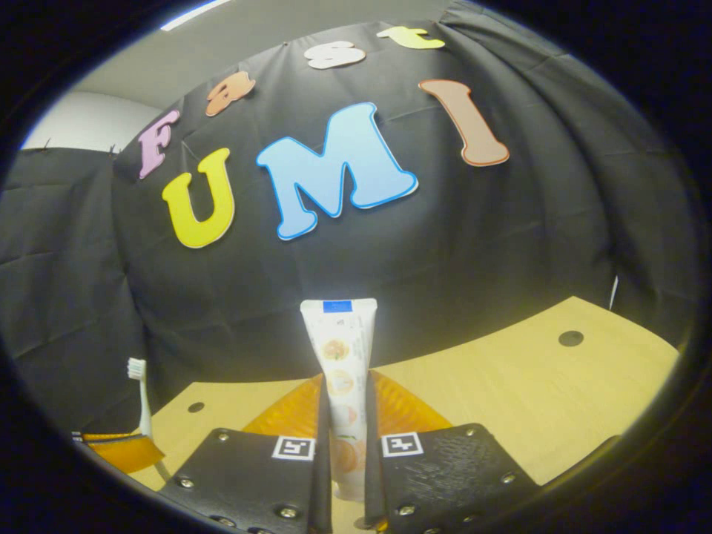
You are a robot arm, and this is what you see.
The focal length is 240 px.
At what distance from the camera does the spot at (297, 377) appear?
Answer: It's about 23.5 in away.
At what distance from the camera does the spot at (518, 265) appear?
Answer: It's about 18.5 in away.
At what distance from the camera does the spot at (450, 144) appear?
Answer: It's about 18.5 in away.
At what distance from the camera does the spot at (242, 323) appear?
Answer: It's about 24.2 in away.
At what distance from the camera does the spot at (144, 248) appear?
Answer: It's about 26.9 in away.
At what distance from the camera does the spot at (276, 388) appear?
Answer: It's about 18.1 in away.
